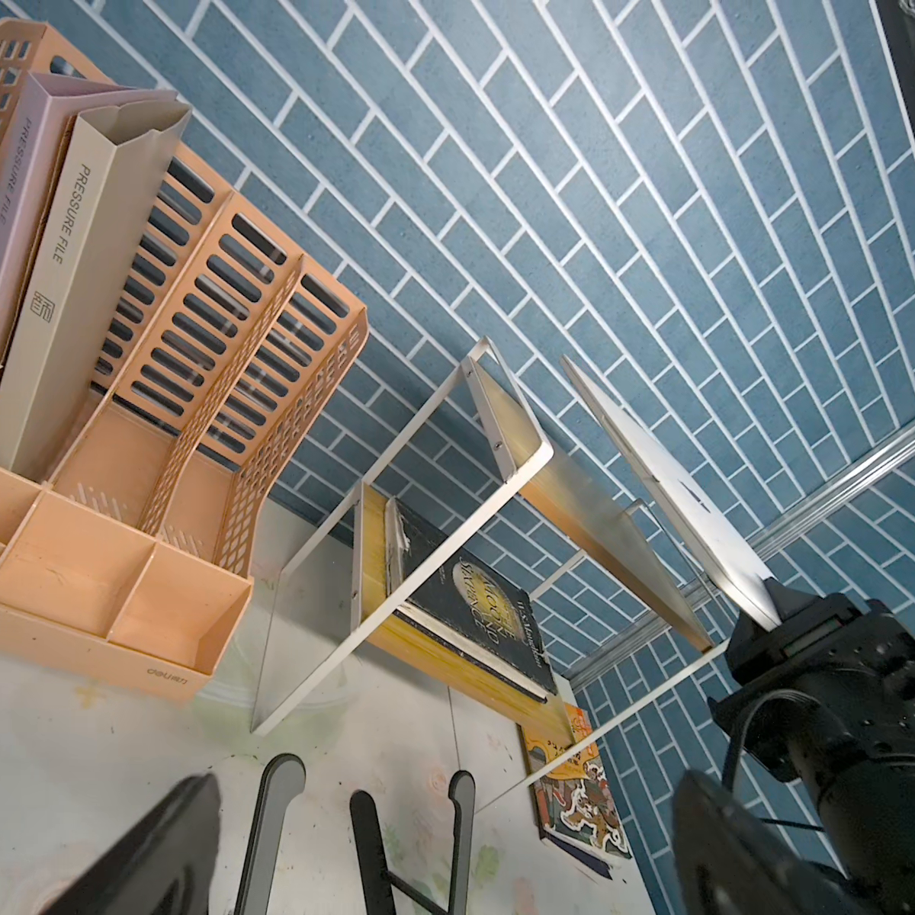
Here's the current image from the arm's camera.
1. Sideways distance, fingertips to the organizer located at (86, 569)?
Options: left 27.8 centimeters | right 27.8 centimeters
left 27.8 centimeters
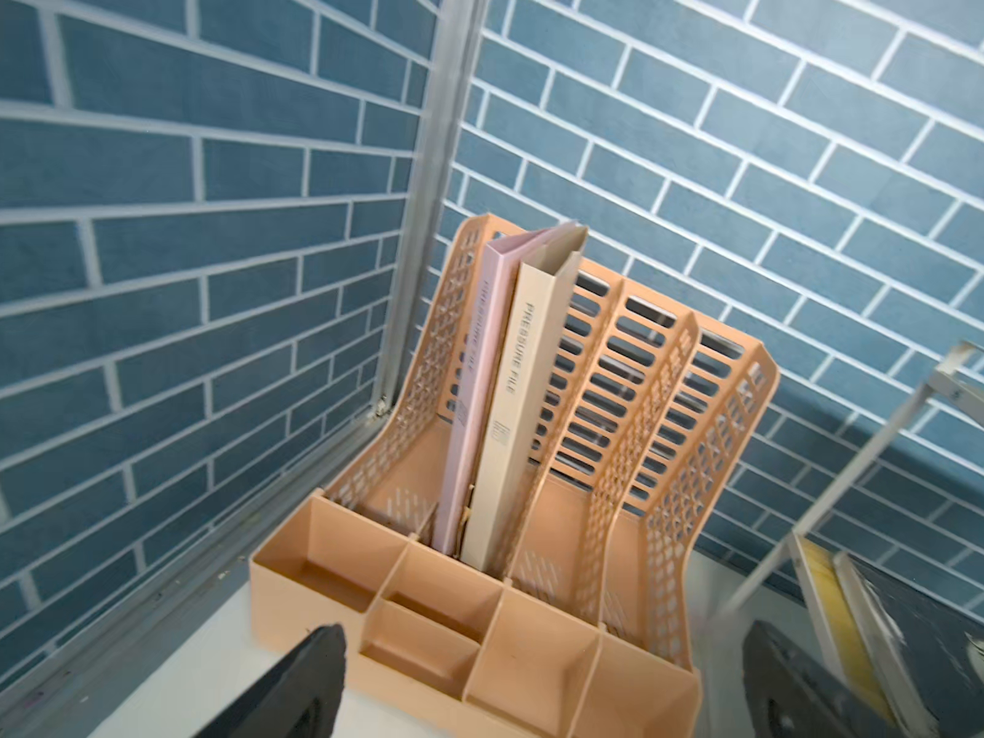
2. Sideways distance, fingertips to the organizer located at (549, 647)? Measure in cm.
right 0.5 centimeters
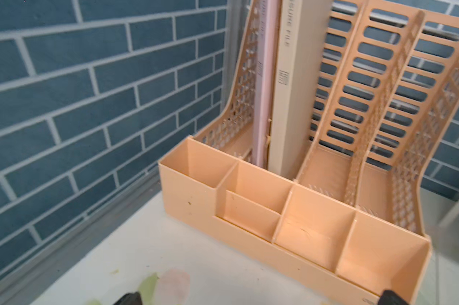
3. Sideways distance, fingertips to the organizer located at (332, 225)?
Options: right 9.5 centimeters | left 9.5 centimeters
right 9.5 centimeters
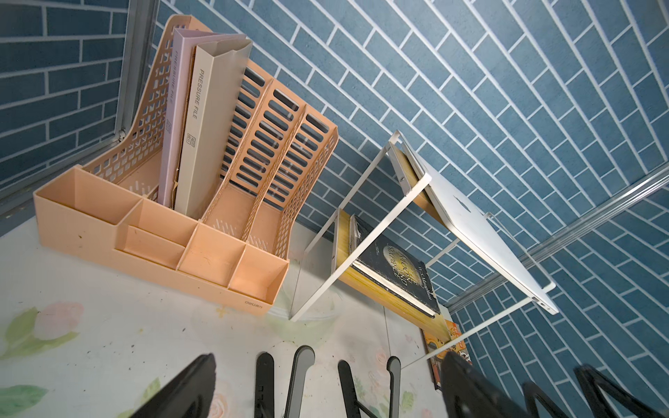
4. Sideways distance, fingertips to the peach file organizer located at (219, 257)?
Options: right 19.1 centimeters | left 19.1 centimeters
left 19.1 centimeters
